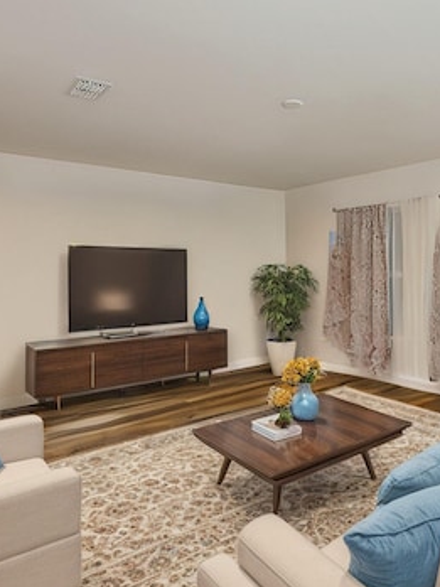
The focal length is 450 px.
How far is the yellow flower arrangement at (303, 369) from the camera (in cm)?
289.8
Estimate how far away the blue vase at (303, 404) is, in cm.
292.6
